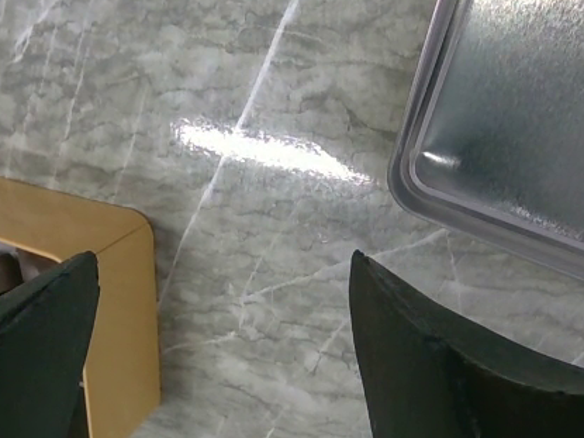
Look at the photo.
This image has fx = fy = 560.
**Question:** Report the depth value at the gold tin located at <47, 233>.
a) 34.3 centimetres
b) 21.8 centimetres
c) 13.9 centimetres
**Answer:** b

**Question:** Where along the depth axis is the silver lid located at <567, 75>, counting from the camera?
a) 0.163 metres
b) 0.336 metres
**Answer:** a

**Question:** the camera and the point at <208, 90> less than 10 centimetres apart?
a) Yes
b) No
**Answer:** b

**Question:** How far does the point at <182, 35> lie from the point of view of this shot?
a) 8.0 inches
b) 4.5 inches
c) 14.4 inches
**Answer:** a

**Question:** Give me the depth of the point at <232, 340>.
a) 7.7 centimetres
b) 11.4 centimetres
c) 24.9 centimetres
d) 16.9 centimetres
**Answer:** c

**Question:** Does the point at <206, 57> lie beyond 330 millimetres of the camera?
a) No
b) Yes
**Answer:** a

